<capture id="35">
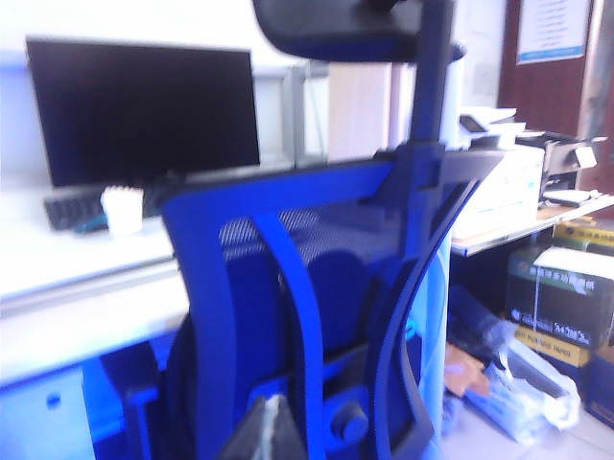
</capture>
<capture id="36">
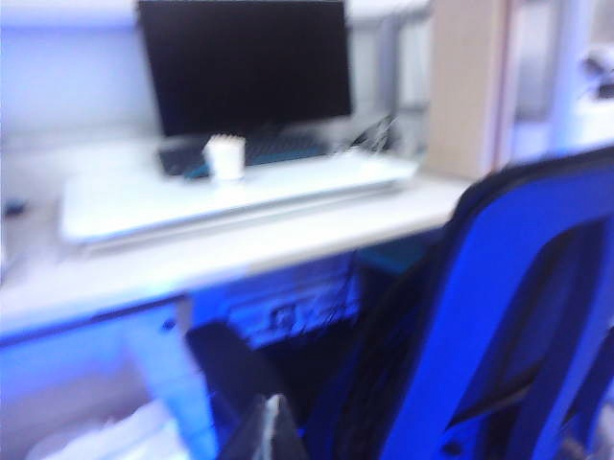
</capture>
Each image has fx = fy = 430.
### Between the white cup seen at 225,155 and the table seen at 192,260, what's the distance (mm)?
274 mm

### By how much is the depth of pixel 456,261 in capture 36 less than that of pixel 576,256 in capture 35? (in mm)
1221 mm

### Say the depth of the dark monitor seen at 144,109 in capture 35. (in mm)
1034 mm

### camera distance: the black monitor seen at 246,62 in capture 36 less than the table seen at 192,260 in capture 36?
no

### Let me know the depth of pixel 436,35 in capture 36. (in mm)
974 mm

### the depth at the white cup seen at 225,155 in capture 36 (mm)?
881 mm

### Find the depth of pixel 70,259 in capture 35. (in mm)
775 mm

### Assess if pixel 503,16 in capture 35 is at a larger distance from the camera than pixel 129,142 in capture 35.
yes

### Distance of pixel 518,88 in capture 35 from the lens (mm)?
2019 mm

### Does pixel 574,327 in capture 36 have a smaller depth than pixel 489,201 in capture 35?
yes

